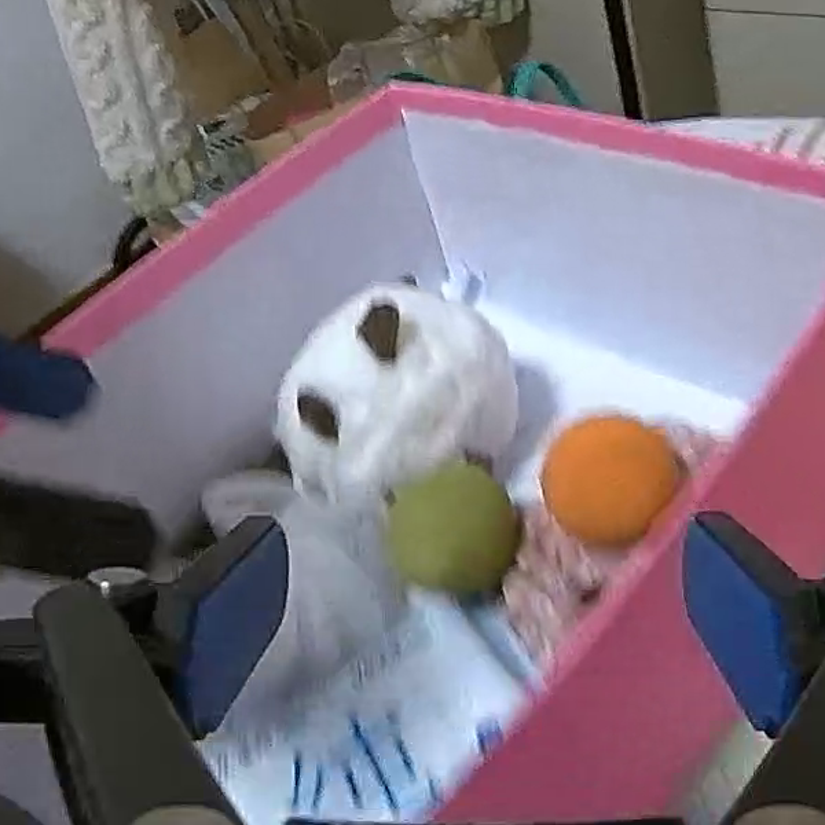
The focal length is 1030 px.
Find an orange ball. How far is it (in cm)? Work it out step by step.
Position in the image: (608, 466)
Endpoints: (566, 531), (646, 425)
Size in the image = √((646 − 566)² + (531 − 425)²) = 133 px
Physical size ≈ 3.8 cm
Distance = focal length × physical size ÷ size in the image = 1030 × 3.8 ÷ 133 = 29.4 cm
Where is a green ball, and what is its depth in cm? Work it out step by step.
Position in the image: (455, 528)
Endpoints: (394, 564), (513, 505)
Size in the image = √((513 − 394)² + (564 − 505)²) = 133 px
Physical size ≈ 4.0 cm
Distance = focal length × physical size ÷ size in the image = 1030 × 4.0 ÷ 133 = 31.0 cm
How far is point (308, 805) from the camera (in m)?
0.251
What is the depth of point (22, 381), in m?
0.228
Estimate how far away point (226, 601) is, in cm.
10.5
